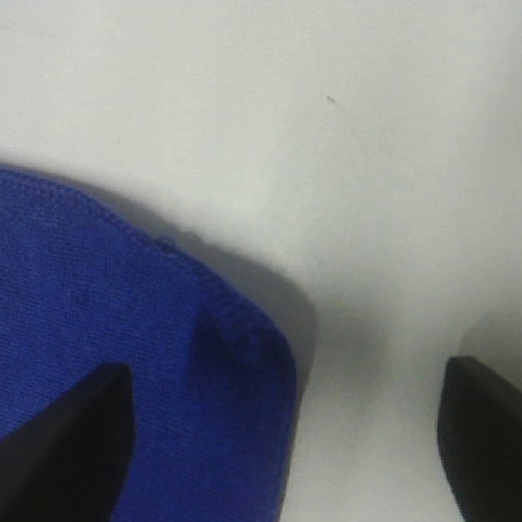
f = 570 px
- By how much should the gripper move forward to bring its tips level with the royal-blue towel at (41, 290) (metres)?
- About 0.030 metres, forward only.
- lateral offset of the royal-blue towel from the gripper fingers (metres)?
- 0.060 metres to the left, approximately.
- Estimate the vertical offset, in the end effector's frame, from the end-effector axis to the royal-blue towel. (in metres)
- Looks like 0.013 metres up.
